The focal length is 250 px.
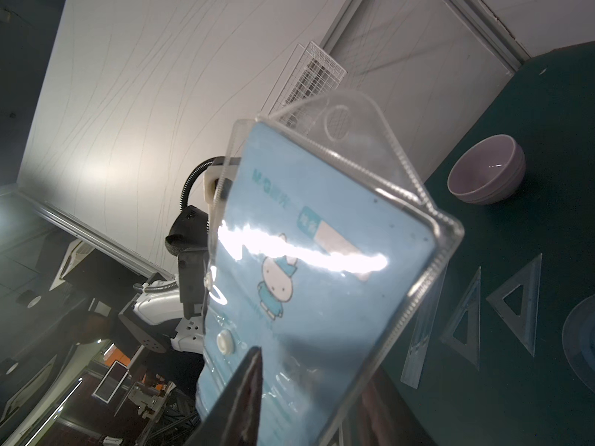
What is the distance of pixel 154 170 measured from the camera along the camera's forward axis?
70.4cm

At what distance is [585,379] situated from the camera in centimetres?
22.4

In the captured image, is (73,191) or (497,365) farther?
(73,191)

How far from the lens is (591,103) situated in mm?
356

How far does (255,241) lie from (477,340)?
14.22 inches

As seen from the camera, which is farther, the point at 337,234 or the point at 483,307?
the point at 483,307

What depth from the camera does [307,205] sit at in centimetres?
8.8

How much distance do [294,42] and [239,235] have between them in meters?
0.610

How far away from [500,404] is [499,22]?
2.159 feet

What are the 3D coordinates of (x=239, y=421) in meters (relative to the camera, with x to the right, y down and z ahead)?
(-0.014, 0.047, 0.065)

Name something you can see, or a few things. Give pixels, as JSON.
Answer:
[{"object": "purple bowl", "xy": [485, 174]}]

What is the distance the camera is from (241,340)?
4.68 inches

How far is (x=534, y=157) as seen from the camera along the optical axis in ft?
1.283

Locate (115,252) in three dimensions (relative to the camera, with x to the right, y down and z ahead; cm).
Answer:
(-55.4, 8.2, 78.7)

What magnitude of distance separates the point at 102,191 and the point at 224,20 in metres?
0.554

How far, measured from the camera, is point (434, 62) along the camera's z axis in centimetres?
57.4

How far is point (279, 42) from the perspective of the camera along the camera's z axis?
0.576 meters

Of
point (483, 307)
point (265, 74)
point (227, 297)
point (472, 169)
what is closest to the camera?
point (227, 297)
